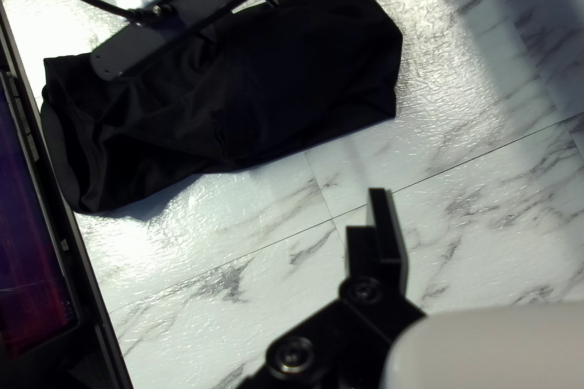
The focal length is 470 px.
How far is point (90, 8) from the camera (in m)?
0.64
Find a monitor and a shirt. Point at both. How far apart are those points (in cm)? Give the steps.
Monitor: pixel (8, 225), depth ≈ 61.6 cm
Shirt: pixel (301, 73), depth ≈ 56.1 cm
Gap in the image plane ≈ 43.0 cm
Depth gap = 61.6 − 56.1 = 5.5 cm
Total distance = √(gap in the image plane² + depth gap²) = √(43.0² + 5.5²) = 43.4 cm
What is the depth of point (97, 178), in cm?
58.6
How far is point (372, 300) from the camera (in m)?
0.10
